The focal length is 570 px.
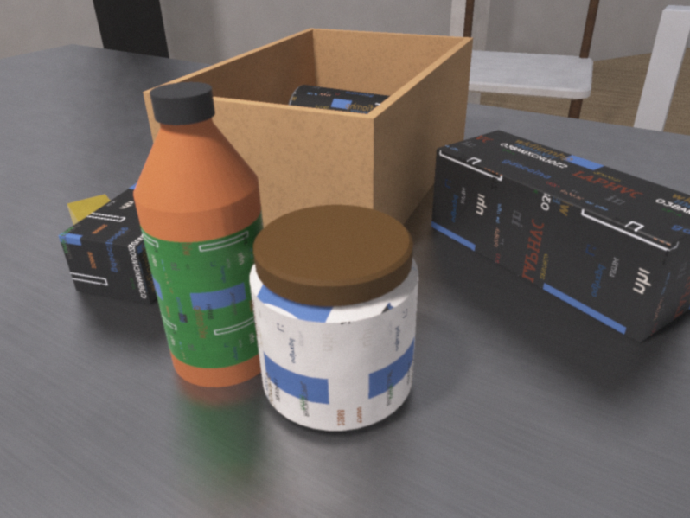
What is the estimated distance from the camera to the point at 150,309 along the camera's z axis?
1.347ft

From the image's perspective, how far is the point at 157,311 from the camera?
1.338ft

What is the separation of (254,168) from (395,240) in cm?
20.0

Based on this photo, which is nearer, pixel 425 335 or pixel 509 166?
pixel 425 335

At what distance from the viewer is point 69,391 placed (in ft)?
1.12

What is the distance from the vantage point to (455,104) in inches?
23.86

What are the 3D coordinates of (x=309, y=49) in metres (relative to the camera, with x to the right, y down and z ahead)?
(-0.043, -0.252, 0.686)

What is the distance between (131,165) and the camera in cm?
64.5

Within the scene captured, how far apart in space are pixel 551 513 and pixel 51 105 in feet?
2.86

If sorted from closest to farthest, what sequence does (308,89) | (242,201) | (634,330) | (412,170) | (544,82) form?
(242,201), (634,330), (412,170), (308,89), (544,82)

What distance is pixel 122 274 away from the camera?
0.41 meters

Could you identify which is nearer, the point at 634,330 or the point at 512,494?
the point at 512,494

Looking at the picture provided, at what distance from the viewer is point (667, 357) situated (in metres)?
0.36

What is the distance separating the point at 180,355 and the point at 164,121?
0.454ft

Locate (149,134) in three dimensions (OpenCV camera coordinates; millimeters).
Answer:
(-253, -161, 735)

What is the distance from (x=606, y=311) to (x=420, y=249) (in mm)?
152

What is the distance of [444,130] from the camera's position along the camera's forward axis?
0.59 meters

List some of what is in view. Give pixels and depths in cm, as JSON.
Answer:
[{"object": "jar", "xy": [335, 315], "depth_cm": 26.7}, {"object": "box", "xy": [570, 227], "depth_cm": 38.4}, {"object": "bottle", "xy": [201, 238], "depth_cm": 28.9}]
